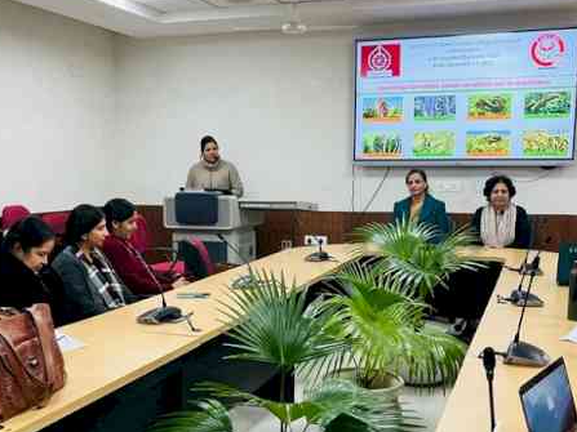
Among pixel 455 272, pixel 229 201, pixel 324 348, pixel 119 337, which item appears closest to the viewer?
pixel 324 348

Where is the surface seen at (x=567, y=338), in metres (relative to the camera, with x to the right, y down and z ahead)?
(1.11, 0.49, 2.60)

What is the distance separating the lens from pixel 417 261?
3.45 meters

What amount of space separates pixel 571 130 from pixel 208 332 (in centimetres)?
475

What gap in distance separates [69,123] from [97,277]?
407cm

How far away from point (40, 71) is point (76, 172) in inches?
44.1

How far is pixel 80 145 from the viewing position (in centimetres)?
725

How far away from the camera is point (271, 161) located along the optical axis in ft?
24.1

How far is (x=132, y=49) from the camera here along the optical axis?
7775mm

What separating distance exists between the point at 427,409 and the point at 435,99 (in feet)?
12.1

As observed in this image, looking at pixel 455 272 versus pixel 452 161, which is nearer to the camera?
pixel 455 272

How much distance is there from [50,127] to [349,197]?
318 centimetres

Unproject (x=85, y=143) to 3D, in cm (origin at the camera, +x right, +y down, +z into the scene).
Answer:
(-225, -79, 733)

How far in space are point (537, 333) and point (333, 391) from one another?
124 cm

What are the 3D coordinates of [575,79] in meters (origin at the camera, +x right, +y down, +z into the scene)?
(2.62, -1.24, 6.16)

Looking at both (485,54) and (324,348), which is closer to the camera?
(324,348)

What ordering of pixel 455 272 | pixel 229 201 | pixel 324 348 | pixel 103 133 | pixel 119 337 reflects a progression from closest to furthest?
pixel 324 348
pixel 119 337
pixel 455 272
pixel 229 201
pixel 103 133

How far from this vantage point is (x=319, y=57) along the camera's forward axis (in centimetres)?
711

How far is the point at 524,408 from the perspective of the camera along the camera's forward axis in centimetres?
132

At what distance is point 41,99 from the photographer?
6.63 metres

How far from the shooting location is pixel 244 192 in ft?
24.4

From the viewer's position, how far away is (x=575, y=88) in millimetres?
6166

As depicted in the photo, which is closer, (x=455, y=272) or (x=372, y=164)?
(x=455, y=272)
